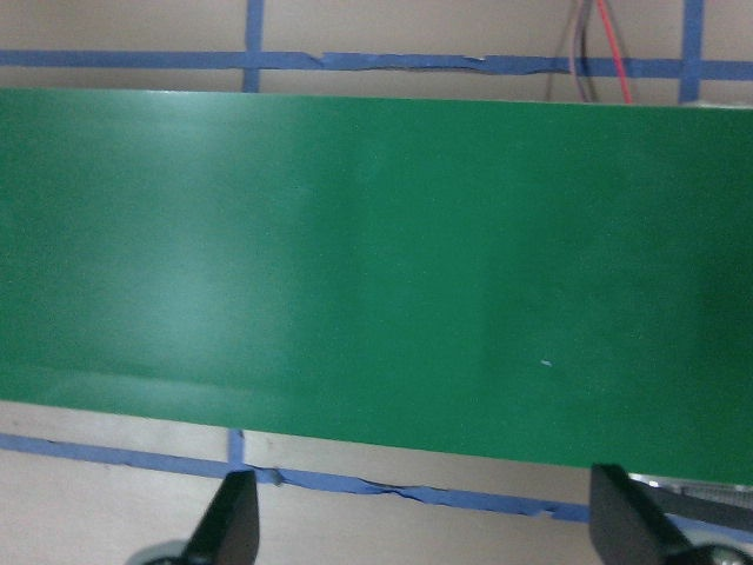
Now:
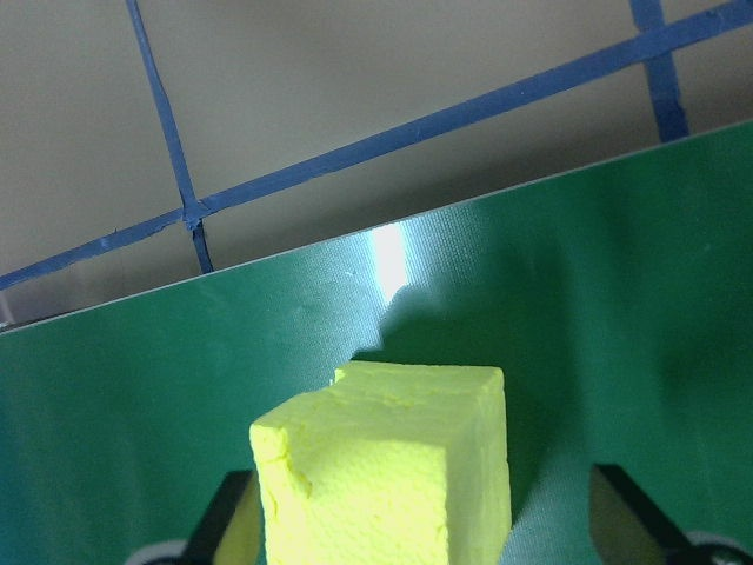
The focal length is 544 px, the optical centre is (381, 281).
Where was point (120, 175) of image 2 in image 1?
out of view
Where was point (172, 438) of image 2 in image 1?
out of view
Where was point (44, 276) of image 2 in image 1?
out of view
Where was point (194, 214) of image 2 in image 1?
out of view
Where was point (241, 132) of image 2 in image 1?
out of view
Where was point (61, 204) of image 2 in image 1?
out of view
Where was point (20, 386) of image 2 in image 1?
out of view
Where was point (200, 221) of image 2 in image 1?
out of view
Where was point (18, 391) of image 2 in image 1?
out of view
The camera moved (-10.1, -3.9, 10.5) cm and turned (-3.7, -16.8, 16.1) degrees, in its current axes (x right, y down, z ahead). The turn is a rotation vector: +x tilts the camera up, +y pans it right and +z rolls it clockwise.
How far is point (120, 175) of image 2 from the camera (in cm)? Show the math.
Same point in image 1: out of view, so can't triangulate
Depth by eye ≈ 33.2 cm
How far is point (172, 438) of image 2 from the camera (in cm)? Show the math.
Same point in image 1: out of view, so can't triangulate
Depth by eye ≈ 24.9 cm
